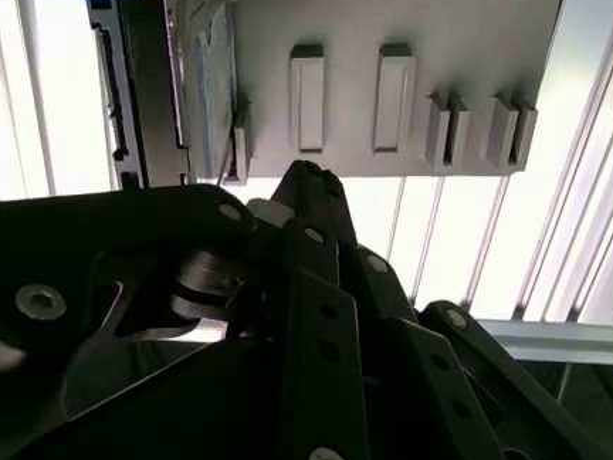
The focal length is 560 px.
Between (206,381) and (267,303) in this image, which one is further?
(267,303)

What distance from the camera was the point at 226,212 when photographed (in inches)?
4.42

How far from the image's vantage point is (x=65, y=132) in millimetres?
328

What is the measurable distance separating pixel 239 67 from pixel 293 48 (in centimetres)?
3.1

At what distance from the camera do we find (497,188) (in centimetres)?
35.5

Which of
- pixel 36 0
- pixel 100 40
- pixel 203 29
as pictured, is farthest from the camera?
pixel 36 0

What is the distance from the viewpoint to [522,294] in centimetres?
40.1

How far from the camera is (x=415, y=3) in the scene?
0.955ft

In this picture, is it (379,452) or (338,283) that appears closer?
(379,452)

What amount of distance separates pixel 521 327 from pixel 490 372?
332 mm

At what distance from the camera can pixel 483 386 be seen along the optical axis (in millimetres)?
106

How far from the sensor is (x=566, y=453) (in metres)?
0.094

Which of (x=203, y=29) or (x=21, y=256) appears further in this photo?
(x=203, y=29)

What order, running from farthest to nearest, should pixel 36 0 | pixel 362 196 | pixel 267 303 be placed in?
pixel 362 196 → pixel 36 0 → pixel 267 303

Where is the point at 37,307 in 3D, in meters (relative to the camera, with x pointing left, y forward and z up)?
(0.037, 0.074, -0.011)

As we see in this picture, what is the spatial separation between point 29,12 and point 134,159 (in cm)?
18.0

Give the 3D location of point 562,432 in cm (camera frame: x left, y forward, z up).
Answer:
(-4.3, 9.7, -3.4)

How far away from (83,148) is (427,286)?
0.244 metres

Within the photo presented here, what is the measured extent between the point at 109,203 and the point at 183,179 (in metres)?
0.079

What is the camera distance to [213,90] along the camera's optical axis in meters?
0.224

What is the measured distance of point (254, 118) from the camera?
1.047 ft

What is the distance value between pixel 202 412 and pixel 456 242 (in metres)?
0.321

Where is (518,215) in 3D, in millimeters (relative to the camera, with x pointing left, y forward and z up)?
(-134, 365, 9)
